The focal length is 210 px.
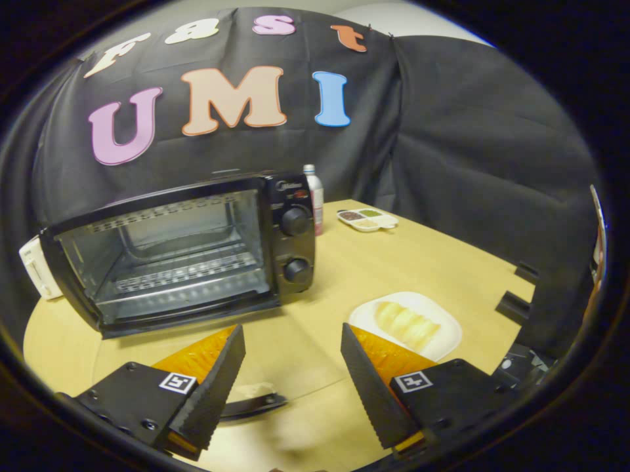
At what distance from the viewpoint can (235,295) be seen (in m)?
0.268

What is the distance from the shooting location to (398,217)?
654mm

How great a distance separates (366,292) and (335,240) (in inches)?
7.97

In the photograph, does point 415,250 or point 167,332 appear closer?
point 167,332

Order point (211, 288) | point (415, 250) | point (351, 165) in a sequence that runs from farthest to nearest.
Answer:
point (351, 165) → point (415, 250) → point (211, 288)

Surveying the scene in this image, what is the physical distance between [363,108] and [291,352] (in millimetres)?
959

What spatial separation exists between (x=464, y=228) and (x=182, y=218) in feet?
3.207

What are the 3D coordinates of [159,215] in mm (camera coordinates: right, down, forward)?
(-159, -27, 178)

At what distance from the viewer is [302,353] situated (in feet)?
0.730

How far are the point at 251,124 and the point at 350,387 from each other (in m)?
0.784

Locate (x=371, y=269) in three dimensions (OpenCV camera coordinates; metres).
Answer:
(0.108, 0.071, 0.396)

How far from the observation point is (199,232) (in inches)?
15.66

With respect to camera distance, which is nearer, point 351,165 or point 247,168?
point 247,168

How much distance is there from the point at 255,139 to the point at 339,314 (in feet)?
2.121

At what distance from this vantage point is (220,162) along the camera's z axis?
60.9cm

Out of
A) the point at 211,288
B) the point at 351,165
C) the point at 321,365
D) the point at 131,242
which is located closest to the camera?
the point at 321,365

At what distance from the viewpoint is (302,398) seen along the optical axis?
160 mm

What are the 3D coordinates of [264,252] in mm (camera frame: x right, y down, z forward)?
(-62, 23, 261)

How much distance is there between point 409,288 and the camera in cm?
33.7

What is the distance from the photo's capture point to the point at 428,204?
0.883 m

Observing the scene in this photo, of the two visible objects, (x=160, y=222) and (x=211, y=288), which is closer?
(x=211, y=288)

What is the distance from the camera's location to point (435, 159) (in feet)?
2.530

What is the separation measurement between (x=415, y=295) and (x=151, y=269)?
1.500ft
